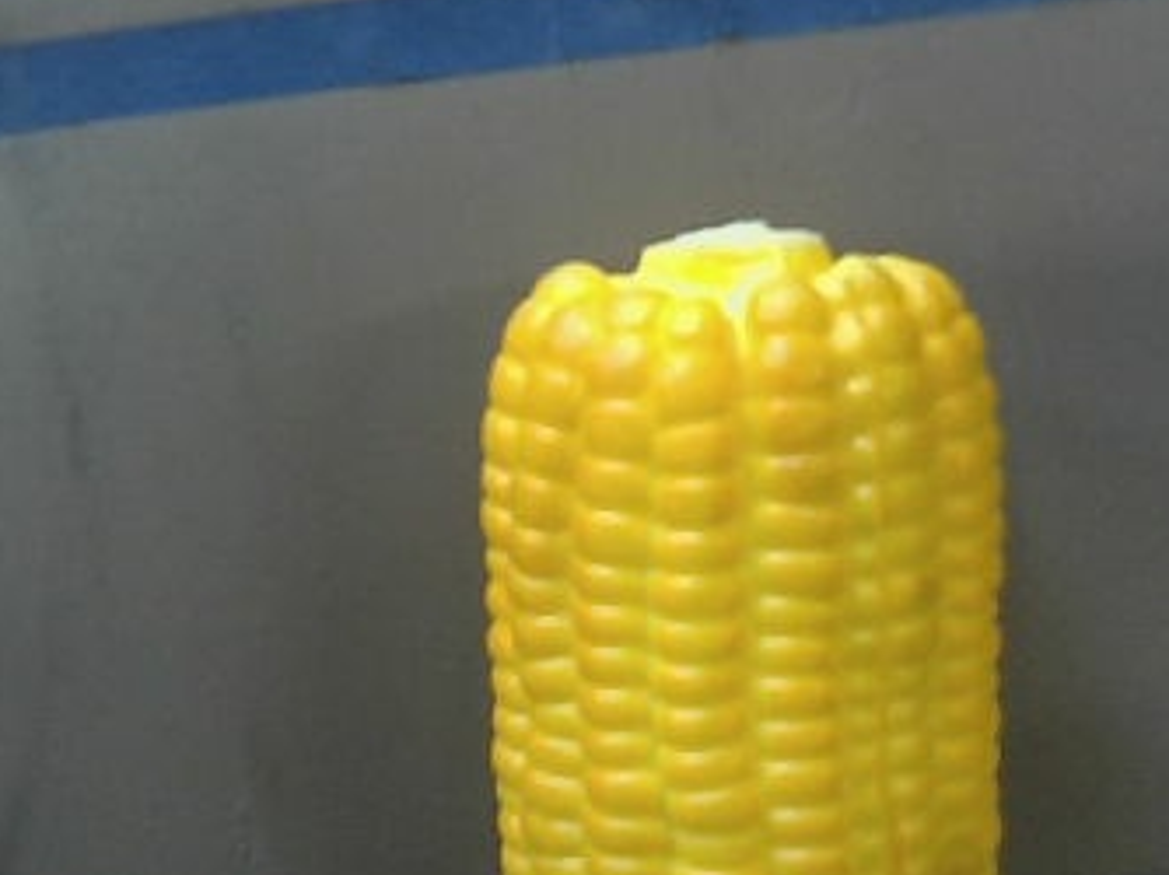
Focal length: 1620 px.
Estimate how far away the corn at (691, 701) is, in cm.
15.9
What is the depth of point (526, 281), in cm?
18.8
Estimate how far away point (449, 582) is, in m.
0.193
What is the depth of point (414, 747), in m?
0.195
